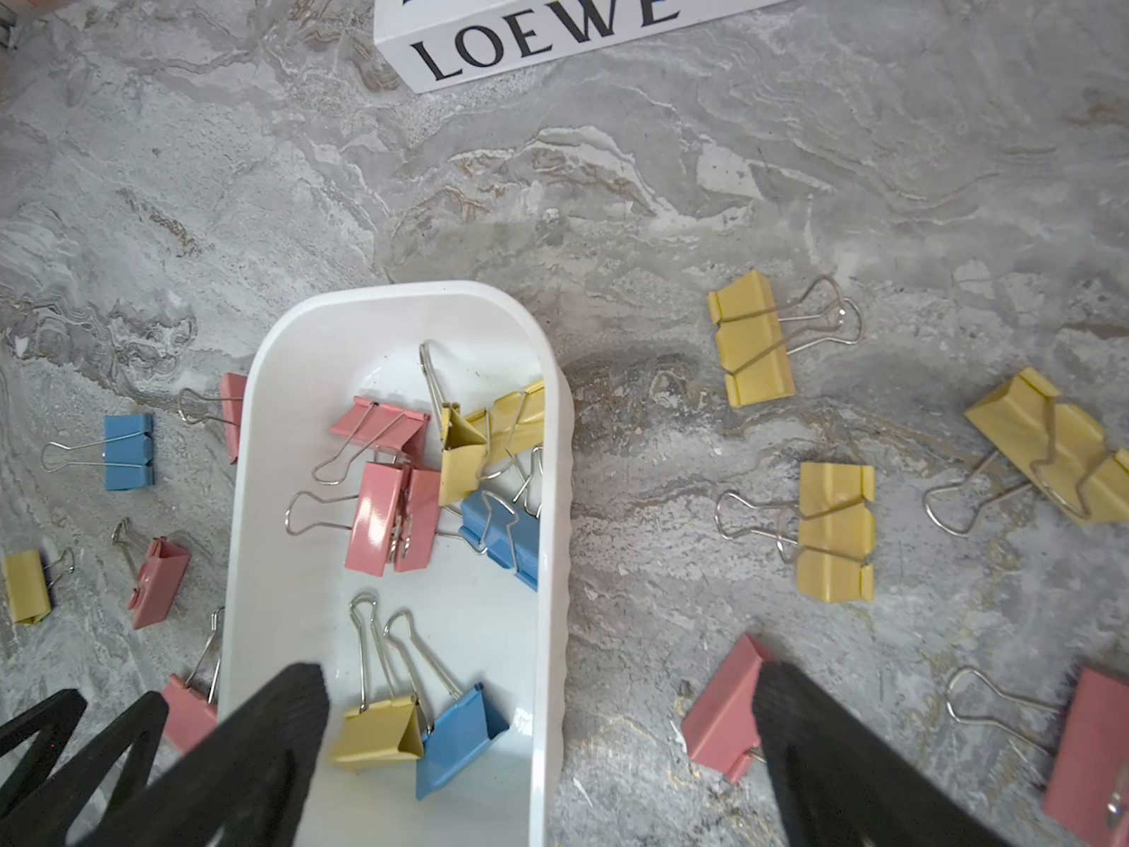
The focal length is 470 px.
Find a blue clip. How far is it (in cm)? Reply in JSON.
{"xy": [511, 545], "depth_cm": 22.9}
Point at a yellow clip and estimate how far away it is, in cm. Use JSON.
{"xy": [27, 592], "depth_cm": 36.6}
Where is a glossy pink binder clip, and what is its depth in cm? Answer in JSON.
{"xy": [719, 725], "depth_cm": 19.6}
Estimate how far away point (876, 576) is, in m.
0.196
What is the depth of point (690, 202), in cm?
23.4
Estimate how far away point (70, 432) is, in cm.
38.8
